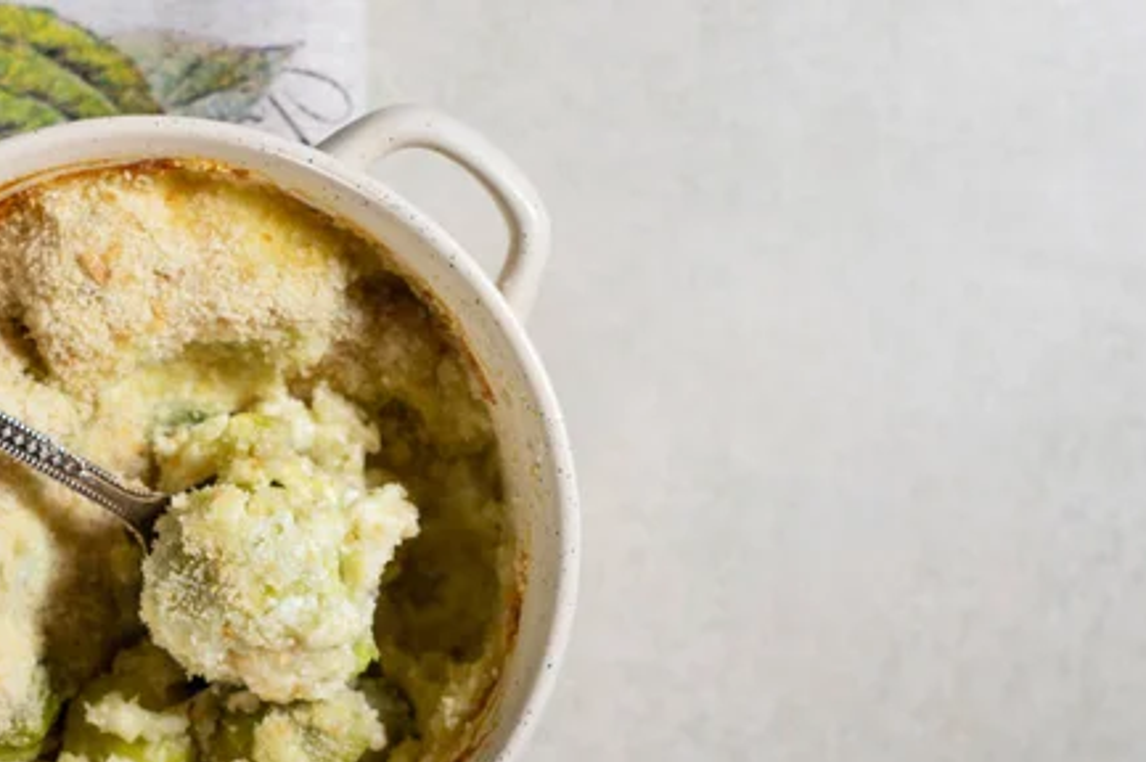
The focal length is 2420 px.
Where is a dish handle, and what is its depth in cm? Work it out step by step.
Location: (472, 162)
Edges: (374, 112), (549, 252)
Span in the image = sqrt((549 - 374)^2 + (252 - 112)^2) = 224 px
True span ≈ 4.3 cm
Distance = focal length * true span / span in the image = 2420 * 4.3 / 224 = 46.5 cm
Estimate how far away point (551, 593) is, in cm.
45.7
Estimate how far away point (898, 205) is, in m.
0.558
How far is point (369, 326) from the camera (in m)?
0.472
